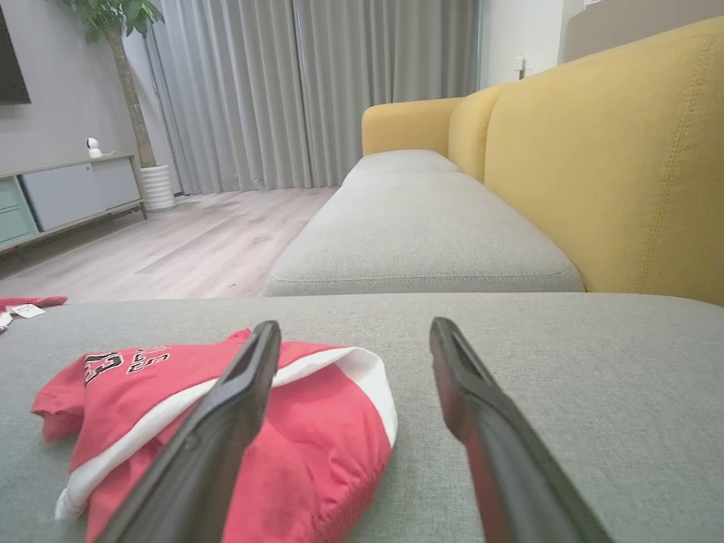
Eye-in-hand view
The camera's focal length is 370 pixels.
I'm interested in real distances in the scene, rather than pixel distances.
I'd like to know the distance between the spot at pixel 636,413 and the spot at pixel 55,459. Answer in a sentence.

The spot at pixel 636,413 and the spot at pixel 55,459 sit about 0.4 m from each other.

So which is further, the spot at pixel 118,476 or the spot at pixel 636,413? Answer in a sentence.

Between the spot at pixel 118,476 and the spot at pixel 636,413, the more distant from the lens is the spot at pixel 636,413.

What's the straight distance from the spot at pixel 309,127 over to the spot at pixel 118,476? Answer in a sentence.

A string stretched from the spot at pixel 309,127 to the spot at pixel 118,476 would measure 3.8 m.

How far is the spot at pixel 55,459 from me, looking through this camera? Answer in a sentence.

From the lens, the spot at pixel 55,459 is about 0.2 m away.

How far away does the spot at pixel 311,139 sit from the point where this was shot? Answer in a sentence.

From the lens, the spot at pixel 311,139 is about 3.7 m away.

